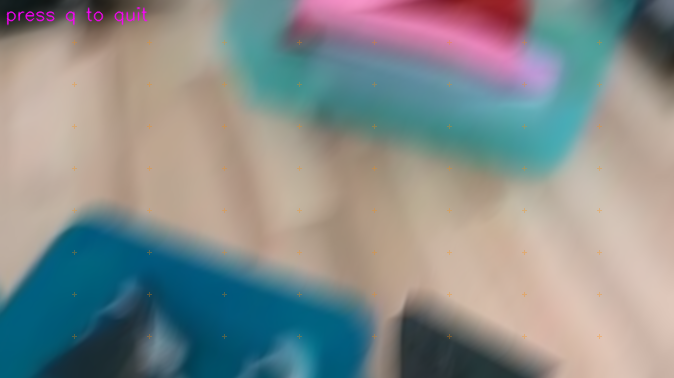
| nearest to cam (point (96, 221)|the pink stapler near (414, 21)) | point (96, 221) |
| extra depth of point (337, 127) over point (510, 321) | 11.1 cm |
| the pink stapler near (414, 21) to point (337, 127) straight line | 9.2 cm |
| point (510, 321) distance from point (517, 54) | 17.4 cm |
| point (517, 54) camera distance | 48.7 cm |
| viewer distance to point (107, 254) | 40.8 cm |
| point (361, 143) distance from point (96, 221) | 20.3 cm |
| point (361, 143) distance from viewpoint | 51.8 cm |
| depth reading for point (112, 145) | 53.0 cm |
